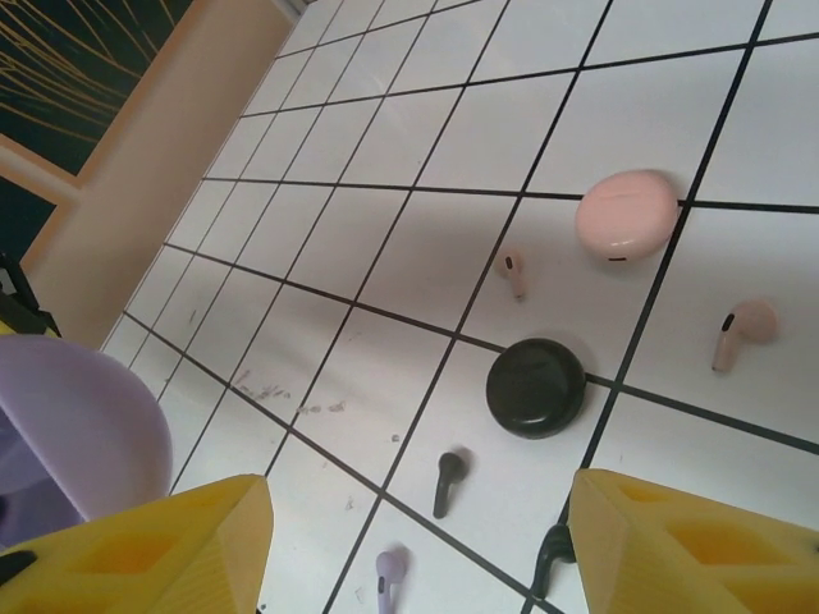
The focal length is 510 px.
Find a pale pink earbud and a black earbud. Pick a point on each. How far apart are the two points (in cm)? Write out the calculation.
Pale pink earbud: pixel (751, 320), depth ≈ 20.4 cm
Black earbud: pixel (451, 463), depth ≈ 25.9 cm
Offset in the image plane ≈ 14.0 cm
Depth offset = 25.9 - 20.4 = 5.5 cm
Distance = sqrt(offset in the image plane^2 + depth offset^2) = sqrt(14.0^2 + 5.5^2) = 15.0 cm
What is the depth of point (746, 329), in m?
0.20
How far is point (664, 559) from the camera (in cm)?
6.1
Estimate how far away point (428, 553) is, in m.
0.25
